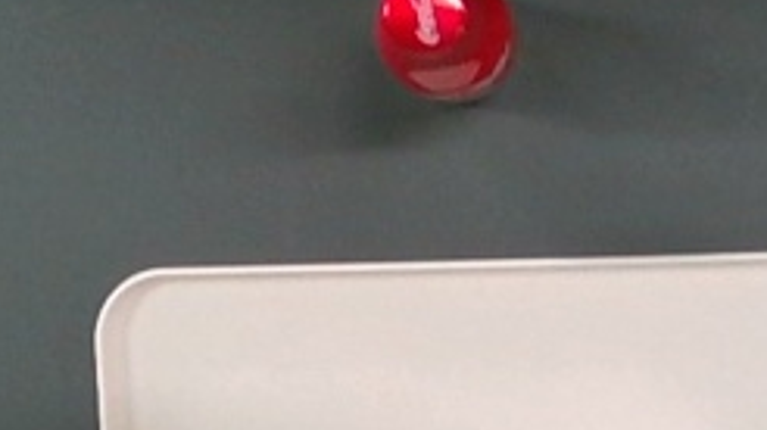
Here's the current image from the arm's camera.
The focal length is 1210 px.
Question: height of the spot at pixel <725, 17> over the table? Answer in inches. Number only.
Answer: 0.0

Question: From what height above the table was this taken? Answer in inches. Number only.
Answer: 22.1

